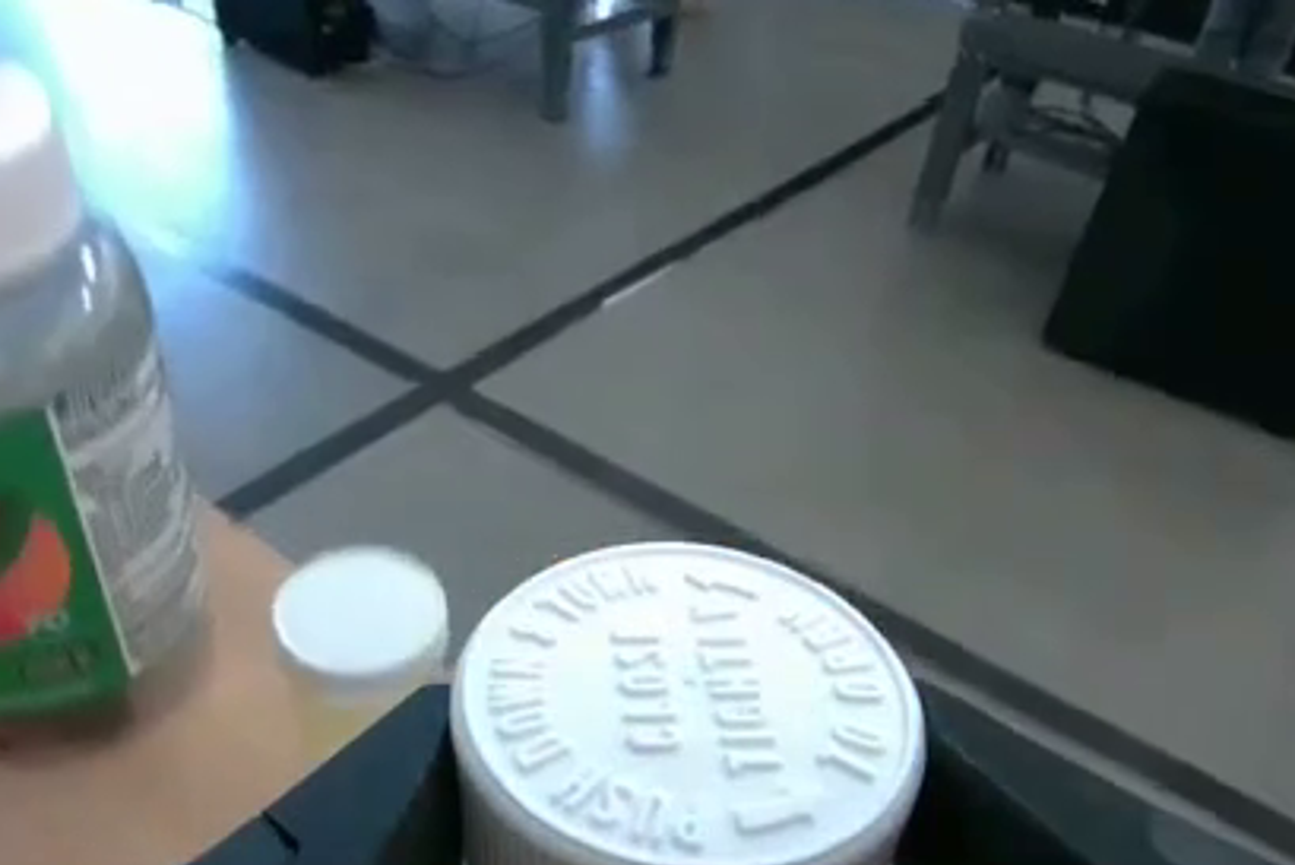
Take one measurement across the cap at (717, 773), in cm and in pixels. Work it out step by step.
Real size ≈ 3.9 cm
Endpoints: (466, 798), (920, 753)
Apparent size = √((920 - 466)² + (798 - 753)²) = 456 px
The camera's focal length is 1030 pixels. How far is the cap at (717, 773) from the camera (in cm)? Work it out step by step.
Distance = focal length · real size / apparent size = 1030 · 3.9 / 456 = 8.8 cm
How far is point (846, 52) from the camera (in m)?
3.69
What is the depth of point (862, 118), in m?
3.22
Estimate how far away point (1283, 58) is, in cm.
192.9
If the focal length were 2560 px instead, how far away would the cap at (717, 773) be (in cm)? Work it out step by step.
Distance = focal length · real size / apparent size = 2560 · 3.9 / 456 = 21.9 cm
